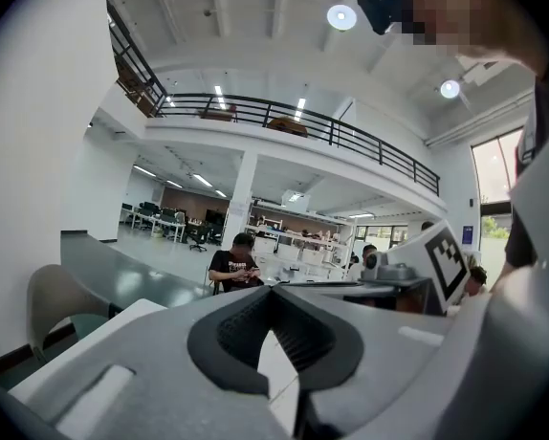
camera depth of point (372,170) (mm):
2413
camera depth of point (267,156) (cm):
230
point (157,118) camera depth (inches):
80
